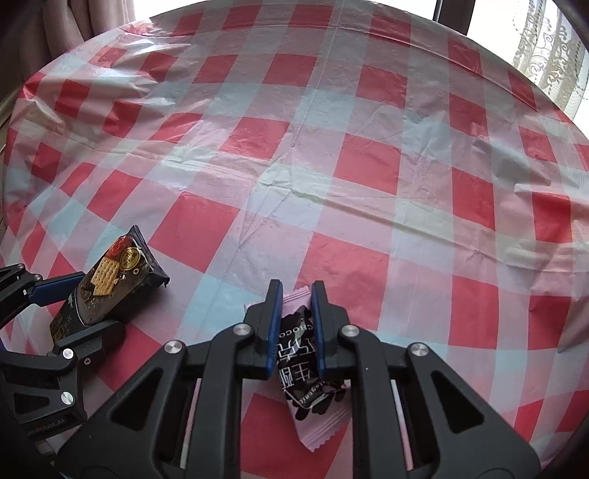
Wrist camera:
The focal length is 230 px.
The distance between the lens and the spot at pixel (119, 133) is 22.2 centimetres.
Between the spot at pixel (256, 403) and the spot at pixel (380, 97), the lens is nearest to the spot at pixel (256, 403).
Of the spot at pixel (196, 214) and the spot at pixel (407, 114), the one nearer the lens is the spot at pixel (196, 214).
